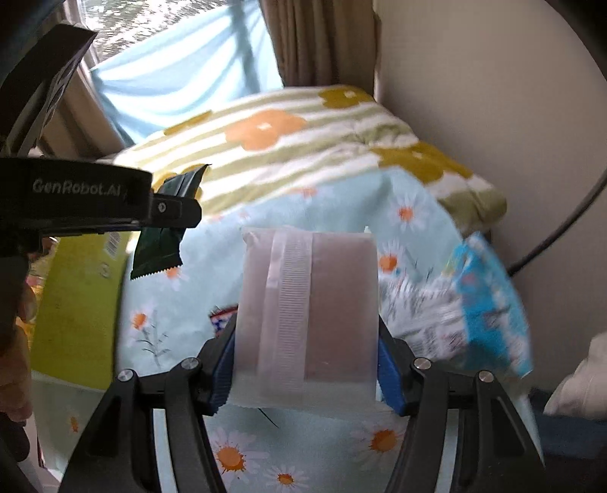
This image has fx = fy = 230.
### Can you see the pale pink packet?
Yep

